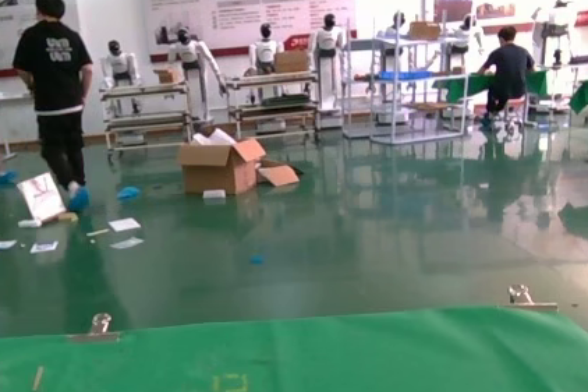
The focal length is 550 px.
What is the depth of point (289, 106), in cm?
682.5
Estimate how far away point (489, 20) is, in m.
6.772
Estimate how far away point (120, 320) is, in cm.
262.2
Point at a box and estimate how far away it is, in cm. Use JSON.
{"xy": [212, 168], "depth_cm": 435.7}
